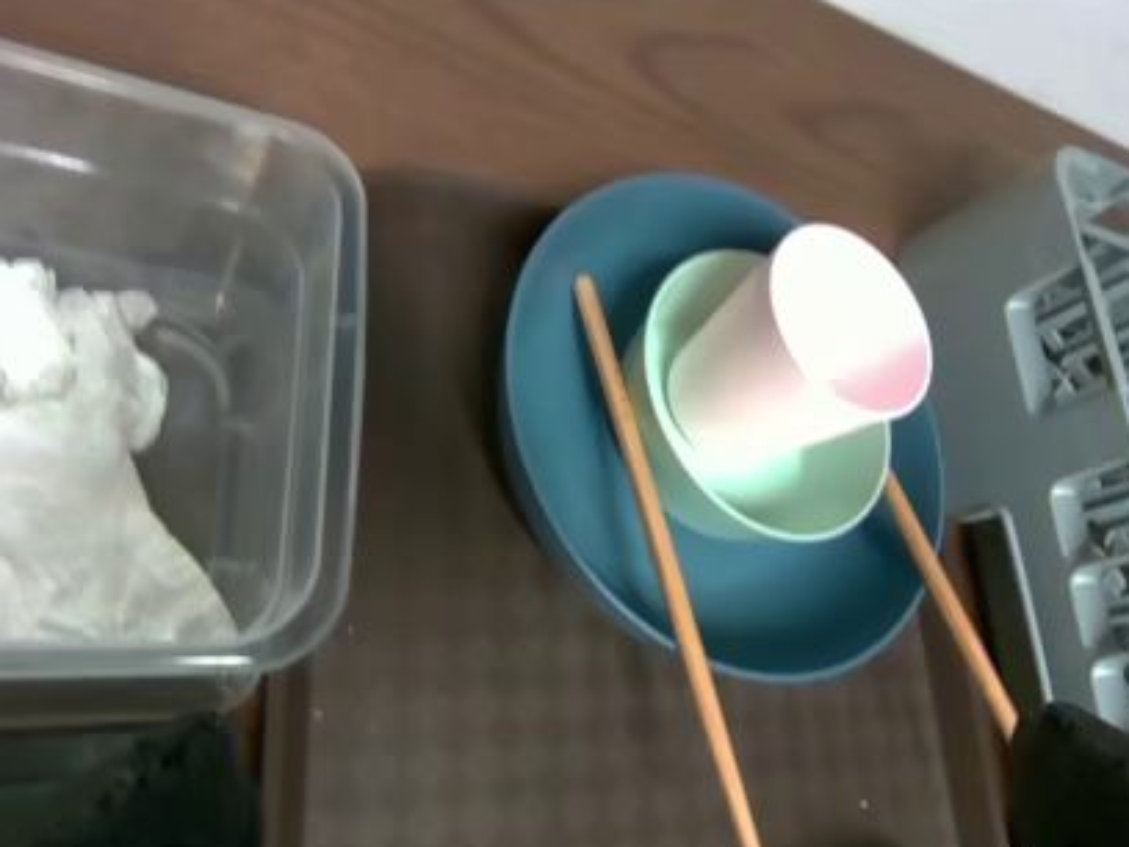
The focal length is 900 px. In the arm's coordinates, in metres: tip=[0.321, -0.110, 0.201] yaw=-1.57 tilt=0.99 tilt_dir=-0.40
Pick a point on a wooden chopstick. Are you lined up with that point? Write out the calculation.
Wooden chopstick: pixel (588, 286)
Spot straight below the gripper: (246, 802)
Offset right in the picture: about 0.091 m
Offset up in the picture: about 0.191 m
Picture right, in the arm's axes = (cos(yaw), sin(yaw)) = (cos(-1.57), sin(-1.57)) = (0.001, -1.000)
Picture up, in the arm's axes = (-sin(yaw), cos(yaw)) = (1.000, 0.001)
Move = offset right * picture right + offset up * picture up = 0.091 * (0.001, -1.000) + 0.191 * (1.000, 0.001) = (0.191, -0.091) m
Target = tip + move = (0.321, -0.110) + (0.191, -0.091) = (0.512, -0.201) m
Length of the move = sqrt(0.191^2 + (-0.091)^2) = 0.212 m
Lined up (within 0.02 m)? 0.212 >= 0.02, so no
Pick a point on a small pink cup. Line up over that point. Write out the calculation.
Small pink cup: pixel (801, 366)
Spot straight below the gripper: (246, 802)
Offset right in the picture: about 0.133 m
Offset up in the picture: about 0.135 m
Picture right, in the arm's axes = (cos(yaw), sin(yaw)) = (cos(-1.57), sin(-1.57)) = (0.001, -1.000)
Picture up, in the arm's axes = (-sin(yaw), cos(yaw)) = (1.000, 0.001)
Move = offset right * picture right + offset up * picture up = 0.133 * (0.001, -1.000) + 0.135 * (1.000, 0.001) = (0.135, -0.133) m
Target = tip + move = (0.321, -0.110) + (0.135, -0.133) = (0.456, -0.243) m
Length of the move = sqrt(0.135^2 + (-0.133)^2) = 0.190 m
Lined up already (within 0.02 m)? 0.190 >= 0.02, so no
